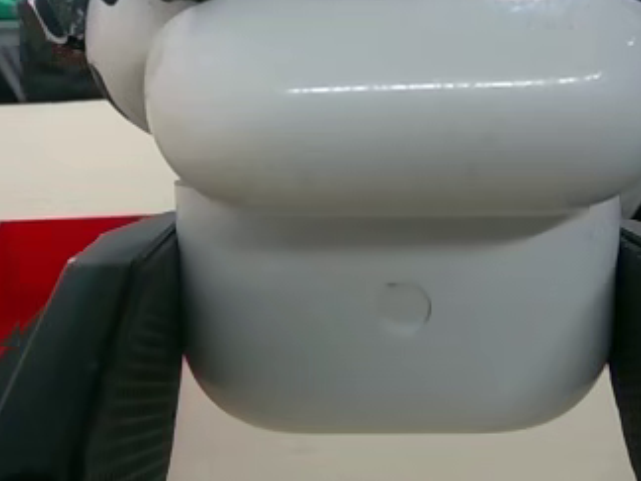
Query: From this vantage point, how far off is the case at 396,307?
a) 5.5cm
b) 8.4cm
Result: b) 8.4cm
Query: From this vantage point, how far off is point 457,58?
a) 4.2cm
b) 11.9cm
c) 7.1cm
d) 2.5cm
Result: c) 7.1cm
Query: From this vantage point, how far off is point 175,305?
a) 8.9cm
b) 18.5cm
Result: a) 8.9cm
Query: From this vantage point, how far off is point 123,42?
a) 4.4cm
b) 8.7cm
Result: b) 8.7cm
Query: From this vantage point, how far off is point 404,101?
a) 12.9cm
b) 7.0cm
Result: b) 7.0cm
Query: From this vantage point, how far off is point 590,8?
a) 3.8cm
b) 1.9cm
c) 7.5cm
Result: c) 7.5cm
